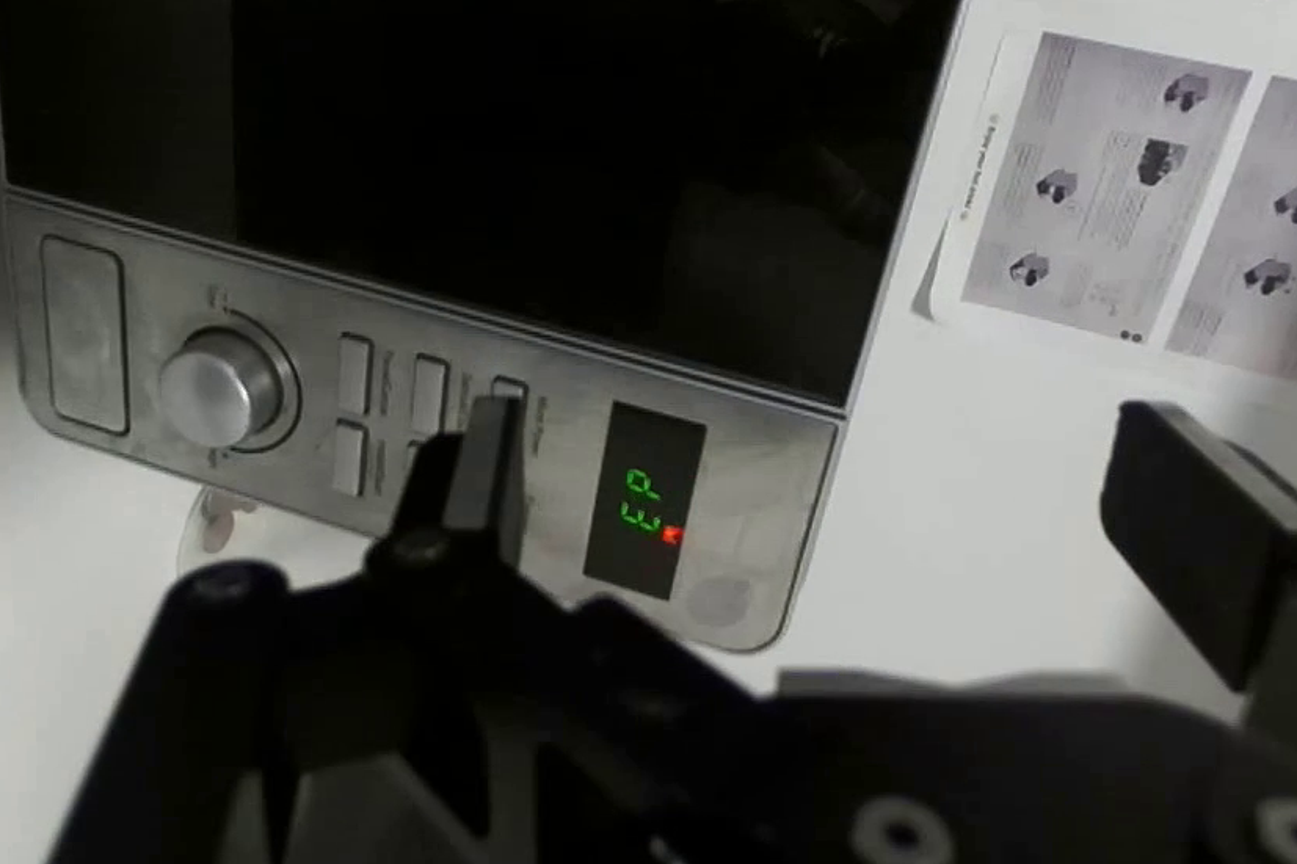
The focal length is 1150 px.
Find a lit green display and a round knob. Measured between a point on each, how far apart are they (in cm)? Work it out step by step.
Lit green display: at (646, 500), depth ≈ 28.9 cm
Round knob: at (220, 389), depth ≈ 30.7 cm
Offset across the image ≈ 11.7 cm
Depth offset = 30.7 - 28.9 = 1.8 cm
Distance = √(offset across the image² + depth offset²) = √(11.7² + 1.8²) = 11.8 cm
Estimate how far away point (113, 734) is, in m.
0.089
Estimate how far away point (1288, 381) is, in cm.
68.0
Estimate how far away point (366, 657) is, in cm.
11.0
